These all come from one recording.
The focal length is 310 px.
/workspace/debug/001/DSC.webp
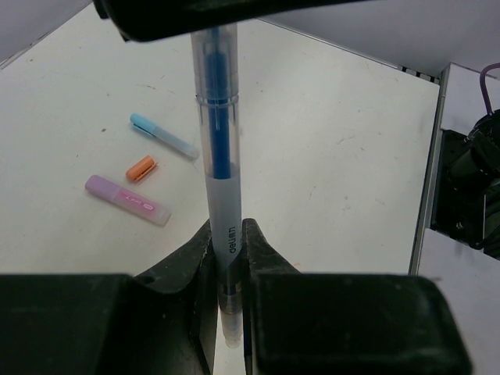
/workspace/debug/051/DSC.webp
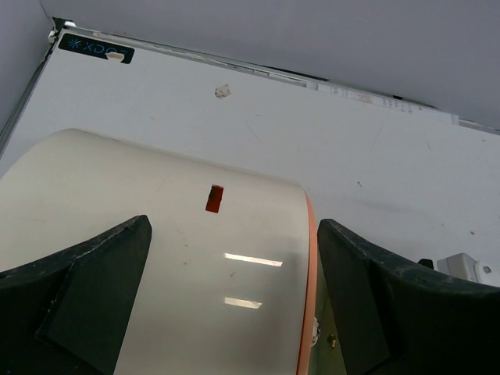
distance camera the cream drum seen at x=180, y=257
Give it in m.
0.150

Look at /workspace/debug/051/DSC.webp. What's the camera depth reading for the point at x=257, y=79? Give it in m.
0.525

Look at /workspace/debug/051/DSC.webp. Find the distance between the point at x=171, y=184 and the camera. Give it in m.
0.173

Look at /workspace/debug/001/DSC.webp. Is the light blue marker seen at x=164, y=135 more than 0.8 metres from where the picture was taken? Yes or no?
No.

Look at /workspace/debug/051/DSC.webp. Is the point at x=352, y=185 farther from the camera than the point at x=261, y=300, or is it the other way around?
point at x=352, y=185

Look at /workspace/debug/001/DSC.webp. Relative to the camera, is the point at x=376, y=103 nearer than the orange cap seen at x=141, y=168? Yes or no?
No.

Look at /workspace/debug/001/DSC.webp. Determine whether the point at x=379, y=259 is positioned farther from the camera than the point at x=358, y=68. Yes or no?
No.

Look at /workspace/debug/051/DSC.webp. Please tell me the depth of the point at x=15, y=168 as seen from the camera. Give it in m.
0.157

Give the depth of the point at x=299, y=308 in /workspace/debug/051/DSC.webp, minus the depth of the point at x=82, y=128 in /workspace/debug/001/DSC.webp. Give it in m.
-0.309

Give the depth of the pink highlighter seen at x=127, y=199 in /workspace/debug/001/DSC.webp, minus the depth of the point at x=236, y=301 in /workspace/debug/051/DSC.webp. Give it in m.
0.251

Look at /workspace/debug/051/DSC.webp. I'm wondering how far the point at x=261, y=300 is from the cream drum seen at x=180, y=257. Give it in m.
0.044

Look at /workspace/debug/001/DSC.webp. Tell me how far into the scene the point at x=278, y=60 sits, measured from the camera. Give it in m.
0.578

